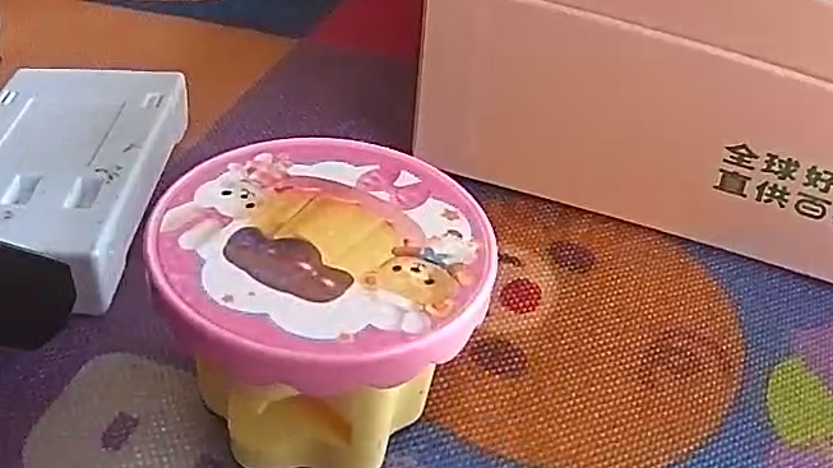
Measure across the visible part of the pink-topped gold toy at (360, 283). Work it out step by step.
Real size ≈ 4.7 cm
Opposite edges: (196, 363), (487, 222)
Apparent size = √((487 - 196)² + (363 - 222)²) = 323 px
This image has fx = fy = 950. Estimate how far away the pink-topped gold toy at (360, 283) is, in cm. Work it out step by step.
Distance from the camera = focal length · real size / apparent size = 950 · 4.7 / 323 = 13.8 cm
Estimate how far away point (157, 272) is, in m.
0.136
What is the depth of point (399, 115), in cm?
25.7
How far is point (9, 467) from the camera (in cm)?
16.9
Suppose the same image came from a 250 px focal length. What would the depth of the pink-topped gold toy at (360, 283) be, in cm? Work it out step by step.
Distance from the camera = focal length · real size / apparent size = 250 · 4.7 / 323 = 3.6 cm
